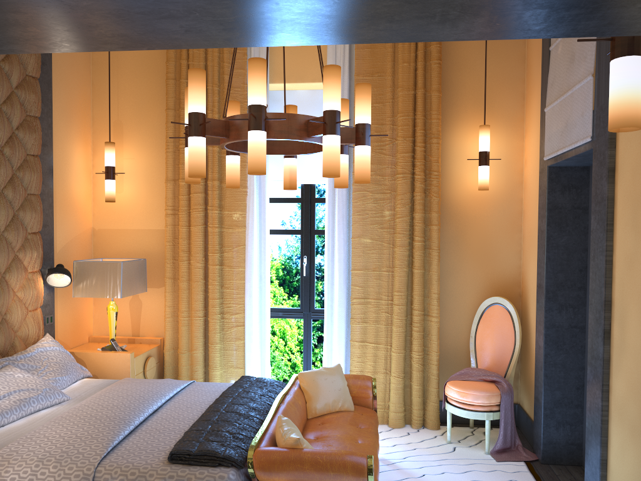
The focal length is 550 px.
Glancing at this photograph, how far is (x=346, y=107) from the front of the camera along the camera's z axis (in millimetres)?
3336

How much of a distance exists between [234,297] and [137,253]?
1.04 metres

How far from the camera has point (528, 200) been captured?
463cm

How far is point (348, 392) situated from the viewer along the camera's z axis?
399 cm

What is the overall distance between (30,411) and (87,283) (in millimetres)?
1339

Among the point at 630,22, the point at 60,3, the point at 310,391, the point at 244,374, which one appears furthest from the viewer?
the point at 244,374

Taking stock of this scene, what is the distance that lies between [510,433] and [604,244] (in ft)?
6.32

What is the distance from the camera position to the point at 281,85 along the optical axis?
5021 mm

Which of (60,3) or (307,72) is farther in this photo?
(307,72)

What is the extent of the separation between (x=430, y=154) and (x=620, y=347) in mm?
2347

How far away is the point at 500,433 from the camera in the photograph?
165 inches

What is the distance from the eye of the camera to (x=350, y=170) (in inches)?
192

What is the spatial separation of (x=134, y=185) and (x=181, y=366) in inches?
67.7

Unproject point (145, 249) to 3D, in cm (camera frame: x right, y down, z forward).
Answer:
(-163, -2, 516)

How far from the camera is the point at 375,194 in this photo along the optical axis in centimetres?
475

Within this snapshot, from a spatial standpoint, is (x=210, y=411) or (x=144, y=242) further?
(x=144, y=242)

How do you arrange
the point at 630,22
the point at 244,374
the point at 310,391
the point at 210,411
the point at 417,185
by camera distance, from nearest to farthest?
the point at 630,22 → the point at 210,411 → the point at 310,391 → the point at 417,185 → the point at 244,374

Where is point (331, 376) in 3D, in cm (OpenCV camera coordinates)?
(8, 89, 397)

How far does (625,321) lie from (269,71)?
3553mm

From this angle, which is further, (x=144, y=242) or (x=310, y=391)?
(x=144, y=242)

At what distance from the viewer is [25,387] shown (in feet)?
11.4

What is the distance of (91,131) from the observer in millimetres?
5164

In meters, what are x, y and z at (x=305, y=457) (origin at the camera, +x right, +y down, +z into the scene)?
(-0.07, 0.99, 2.67)
